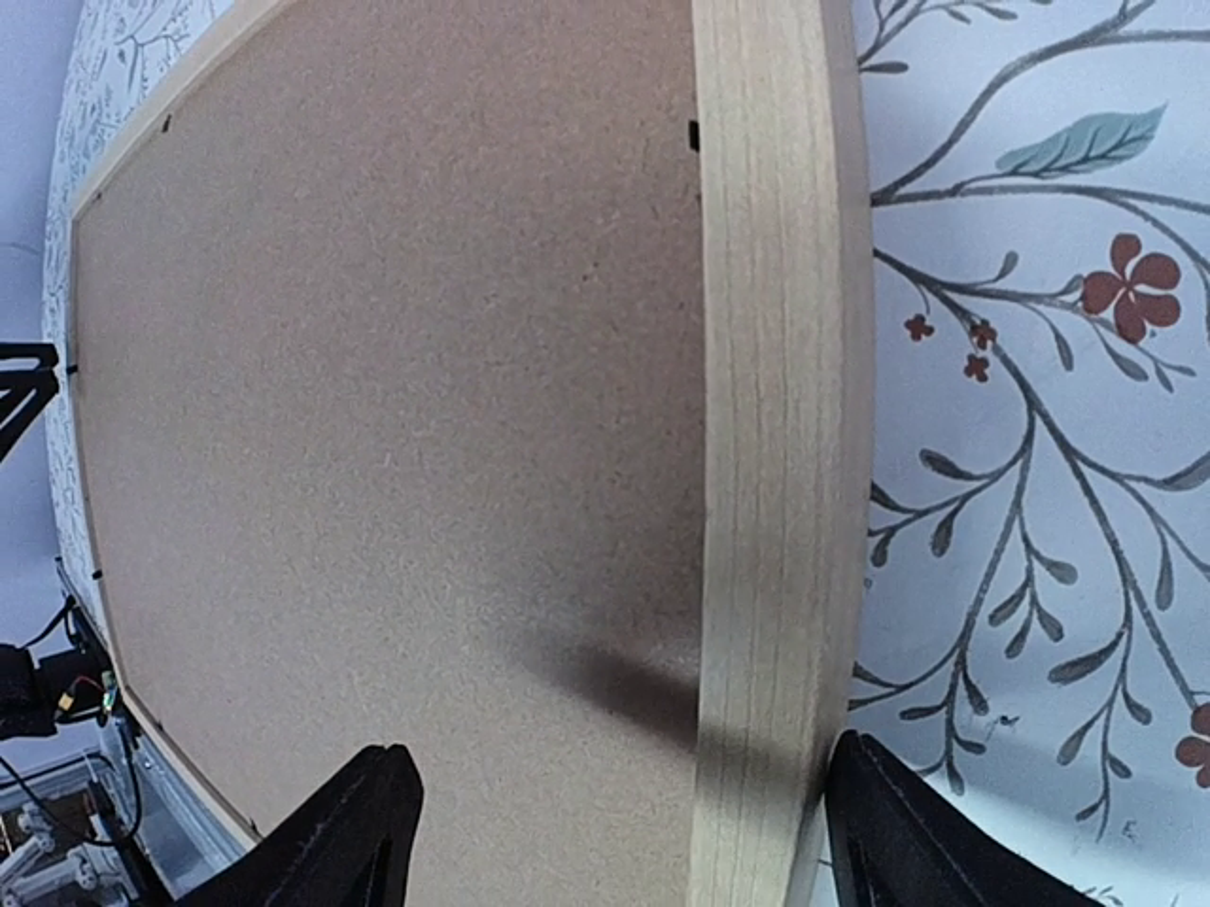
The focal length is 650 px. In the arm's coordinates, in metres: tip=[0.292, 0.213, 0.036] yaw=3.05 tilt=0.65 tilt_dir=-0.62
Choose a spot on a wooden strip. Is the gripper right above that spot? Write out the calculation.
Wooden strip: at (783, 150)
Going straight down, the gripper lands at: (680, 720)
Gap right in the picture: about 0.024 m
Gap up in the picture: about 0.093 m
Picture right, in the arm's axes = (cos(yaw), sin(yaw)) = (cos(3.05), sin(3.05)) = (-0.996, 0.091)
Picture up, in the arm's axes = (-sin(yaw), cos(yaw)) = (-0.091, -0.996)
Move = gap right * picture right + gap up * picture up = 0.024 * (-0.996, 0.091) + 0.093 * (-0.091, -0.996) = (-0.032, -0.090) m
Target = tip + move = (0.292, 0.213) + (-0.032, -0.090) = (0.260, 0.123) m
Length of the move = sqrt((-0.032)^2 + (-0.090)^2) = 0.096 m
Lined up (within 0.02 m)? 0.096 >= 0.02, so no
